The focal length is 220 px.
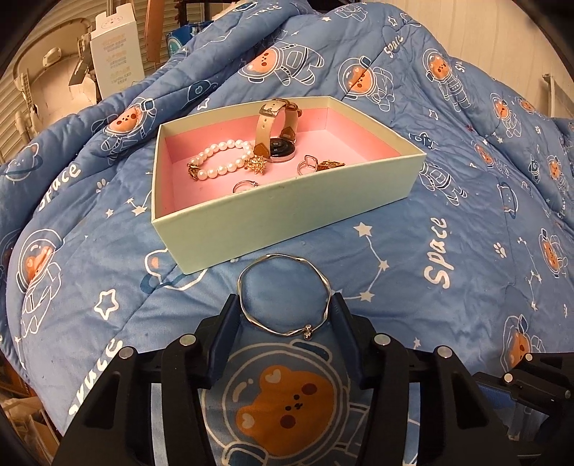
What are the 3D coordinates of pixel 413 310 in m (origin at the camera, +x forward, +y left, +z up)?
(0.117, -0.079, -0.044)

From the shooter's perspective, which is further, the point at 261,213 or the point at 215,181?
the point at 215,181

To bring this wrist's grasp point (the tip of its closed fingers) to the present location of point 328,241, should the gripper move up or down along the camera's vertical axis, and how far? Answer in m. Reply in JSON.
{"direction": "up", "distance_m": 0.035}

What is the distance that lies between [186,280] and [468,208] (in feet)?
0.908

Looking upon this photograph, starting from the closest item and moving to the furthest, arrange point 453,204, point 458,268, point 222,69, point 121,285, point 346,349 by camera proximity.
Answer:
point 346,349 < point 121,285 < point 458,268 < point 453,204 < point 222,69

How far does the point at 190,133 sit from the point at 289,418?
24.7 cm

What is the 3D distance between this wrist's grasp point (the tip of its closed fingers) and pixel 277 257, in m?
0.027

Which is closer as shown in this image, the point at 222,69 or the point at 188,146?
the point at 188,146

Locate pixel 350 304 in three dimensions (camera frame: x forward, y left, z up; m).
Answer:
(0.121, -0.037, -0.037)

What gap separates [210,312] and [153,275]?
0.050m

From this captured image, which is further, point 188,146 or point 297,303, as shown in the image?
point 188,146

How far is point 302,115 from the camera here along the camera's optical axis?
0.234 metres

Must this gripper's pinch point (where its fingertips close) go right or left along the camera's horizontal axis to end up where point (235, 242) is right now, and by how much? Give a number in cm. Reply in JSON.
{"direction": "left", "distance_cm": 2.9}

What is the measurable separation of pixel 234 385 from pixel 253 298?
0.050 metres

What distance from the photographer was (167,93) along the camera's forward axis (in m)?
0.201

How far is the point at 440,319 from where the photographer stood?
11.1cm

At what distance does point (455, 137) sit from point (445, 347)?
0.403 metres

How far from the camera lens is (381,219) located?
0.526 ft

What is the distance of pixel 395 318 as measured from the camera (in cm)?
11.4

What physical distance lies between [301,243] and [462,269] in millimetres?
134

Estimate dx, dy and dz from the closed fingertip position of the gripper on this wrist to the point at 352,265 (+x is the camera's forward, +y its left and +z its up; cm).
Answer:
(0.6, -4.2, 2.0)

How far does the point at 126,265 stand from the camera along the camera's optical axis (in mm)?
124

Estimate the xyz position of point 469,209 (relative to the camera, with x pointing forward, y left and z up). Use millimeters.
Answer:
(179, -201, 35)

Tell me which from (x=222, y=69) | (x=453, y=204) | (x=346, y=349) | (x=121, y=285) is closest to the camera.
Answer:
(x=346, y=349)

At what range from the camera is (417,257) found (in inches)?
5.51

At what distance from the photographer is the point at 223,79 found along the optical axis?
0.250m

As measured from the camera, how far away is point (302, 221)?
137 millimetres
